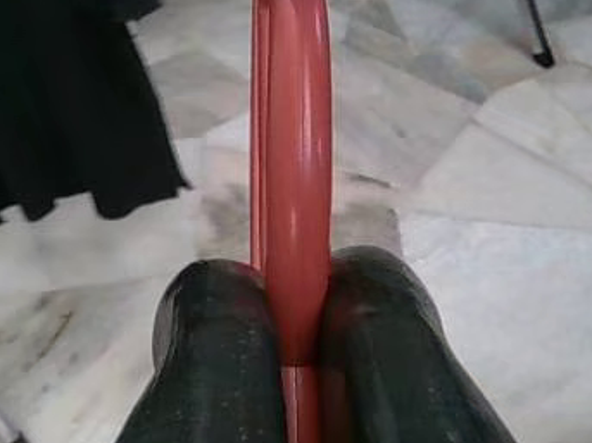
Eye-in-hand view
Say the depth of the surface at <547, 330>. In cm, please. 95.6 centimetres
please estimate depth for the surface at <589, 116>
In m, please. 1.205 metres
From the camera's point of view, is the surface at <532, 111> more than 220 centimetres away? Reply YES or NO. NO
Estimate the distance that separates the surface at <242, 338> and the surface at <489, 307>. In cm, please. 95.7 centimetres
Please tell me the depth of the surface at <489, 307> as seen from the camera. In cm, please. 98.5 centimetres
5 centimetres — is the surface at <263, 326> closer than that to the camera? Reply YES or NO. NO
